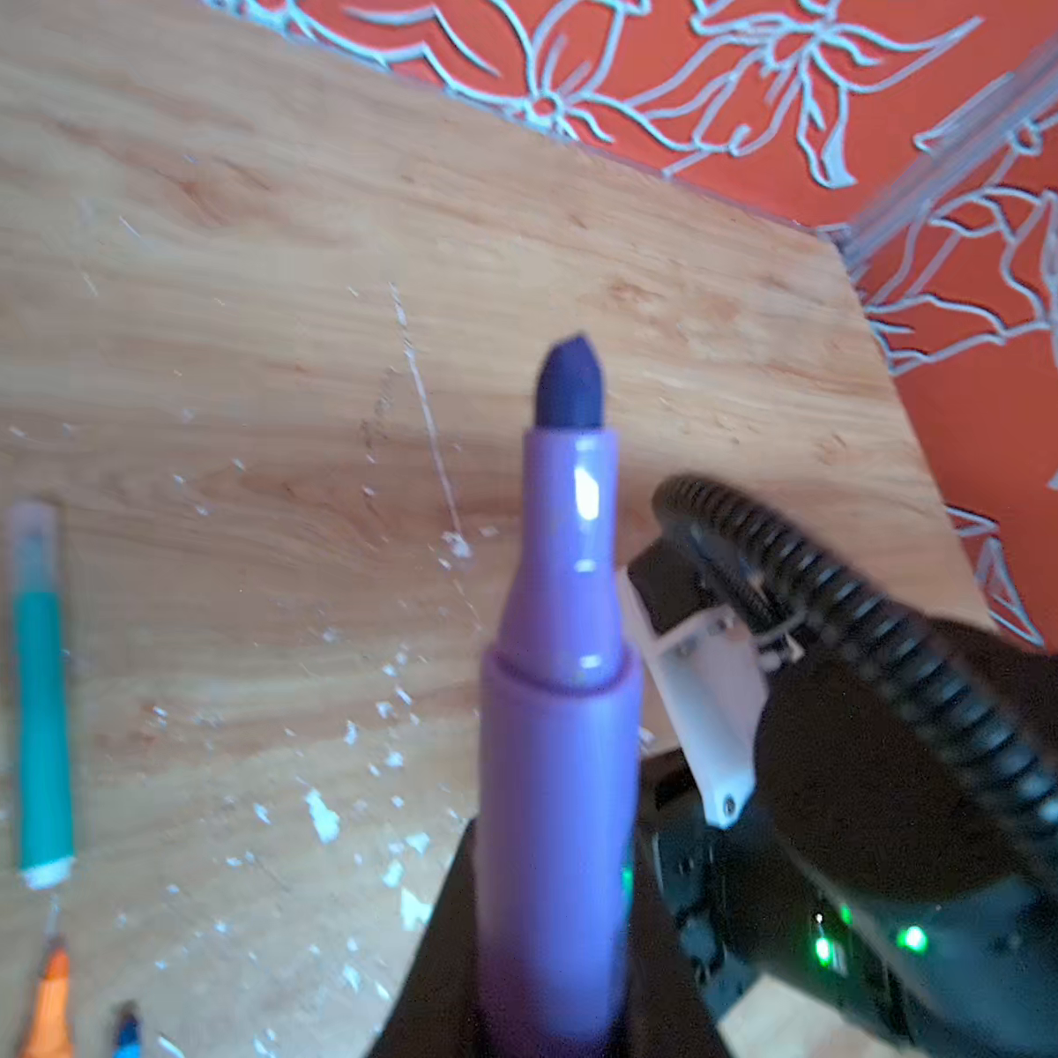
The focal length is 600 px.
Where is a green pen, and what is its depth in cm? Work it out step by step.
Pixel: (41, 769)
Opposite edges: (33, 500), (49, 887)
Size in the image = sqrt((49 - 33)^2 + (887 - 500)^2) = 387 px
True size ≈ 13.9 cm
Distance from the camera = focal length * true size / size in the image = 600 * 13.9 / 387 = 21.6 cm
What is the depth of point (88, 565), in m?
0.25
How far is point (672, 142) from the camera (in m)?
0.61
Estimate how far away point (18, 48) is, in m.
0.33
